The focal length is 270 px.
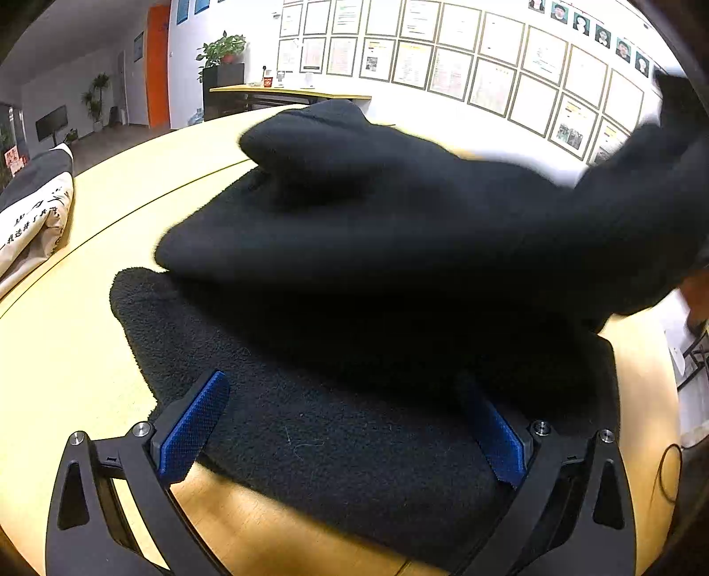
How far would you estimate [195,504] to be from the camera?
3.61 inches

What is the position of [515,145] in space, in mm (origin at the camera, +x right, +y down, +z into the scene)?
(1014, -874, 1211)

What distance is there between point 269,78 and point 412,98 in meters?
1.109

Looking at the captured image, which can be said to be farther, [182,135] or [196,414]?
[182,135]

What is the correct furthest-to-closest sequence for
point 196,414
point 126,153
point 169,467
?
point 126,153 → point 196,414 → point 169,467

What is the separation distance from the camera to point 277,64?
175.3cm

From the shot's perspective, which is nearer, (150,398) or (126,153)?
(150,398)

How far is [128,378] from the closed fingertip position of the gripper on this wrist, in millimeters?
142

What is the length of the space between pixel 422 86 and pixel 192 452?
193.3cm

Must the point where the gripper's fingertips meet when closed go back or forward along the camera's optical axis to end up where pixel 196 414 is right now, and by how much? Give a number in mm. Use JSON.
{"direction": "back", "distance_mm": 47}

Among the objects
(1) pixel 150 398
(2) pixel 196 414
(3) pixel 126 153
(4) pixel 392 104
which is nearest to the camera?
(2) pixel 196 414

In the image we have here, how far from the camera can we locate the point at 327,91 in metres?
1.493

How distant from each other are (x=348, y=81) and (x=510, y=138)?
1.190 metres

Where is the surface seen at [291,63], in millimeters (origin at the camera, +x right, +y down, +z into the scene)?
(-434, -1941, 1684)

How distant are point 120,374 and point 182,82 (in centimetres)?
440.0

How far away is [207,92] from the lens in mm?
2015

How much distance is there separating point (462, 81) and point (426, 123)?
1.292ft

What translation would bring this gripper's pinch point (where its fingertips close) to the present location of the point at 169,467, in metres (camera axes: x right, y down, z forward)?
(-0.050, 0.016, -0.074)

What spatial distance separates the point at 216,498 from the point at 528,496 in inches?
5.21

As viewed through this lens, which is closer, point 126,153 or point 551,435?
point 551,435

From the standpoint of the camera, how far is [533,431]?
64 millimetres

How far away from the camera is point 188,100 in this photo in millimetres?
2658

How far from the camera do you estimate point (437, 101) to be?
133.7 centimetres

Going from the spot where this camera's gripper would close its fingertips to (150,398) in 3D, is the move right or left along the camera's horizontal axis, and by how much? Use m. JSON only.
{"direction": "left", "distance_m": 0.117}

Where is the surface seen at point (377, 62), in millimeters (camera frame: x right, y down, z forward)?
(231, -1570, 1367)

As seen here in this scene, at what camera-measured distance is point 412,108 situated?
4.790ft

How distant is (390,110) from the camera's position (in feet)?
5.082
